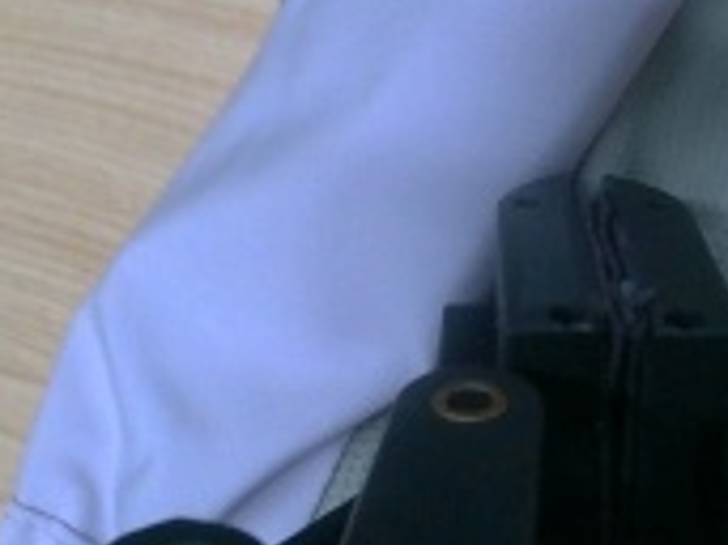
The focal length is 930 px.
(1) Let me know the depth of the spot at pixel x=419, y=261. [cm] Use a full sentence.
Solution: The spot at pixel x=419, y=261 has a depth from the camera of 9.1 cm.
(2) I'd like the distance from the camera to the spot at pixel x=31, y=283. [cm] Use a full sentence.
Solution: The spot at pixel x=31, y=283 appears at a camera distance of 17.2 cm.
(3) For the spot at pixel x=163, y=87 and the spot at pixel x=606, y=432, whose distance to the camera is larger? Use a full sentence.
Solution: When the spot at pixel x=163, y=87 and the spot at pixel x=606, y=432 are compared by camera distance, the farther is the spot at pixel x=163, y=87.
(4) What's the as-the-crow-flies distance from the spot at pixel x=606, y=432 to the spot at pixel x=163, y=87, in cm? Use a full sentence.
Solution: A straight line from the spot at pixel x=606, y=432 to the spot at pixel x=163, y=87 would be 12.7 cm long.
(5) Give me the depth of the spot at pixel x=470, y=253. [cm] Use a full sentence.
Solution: The spot at pixel x=470, y=253 has a depth from the camera of 9.1 cm.
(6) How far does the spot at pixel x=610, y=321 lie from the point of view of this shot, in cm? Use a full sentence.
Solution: The range from the camera to the spot at pixel x=610, y=321 is 7.8 cm.
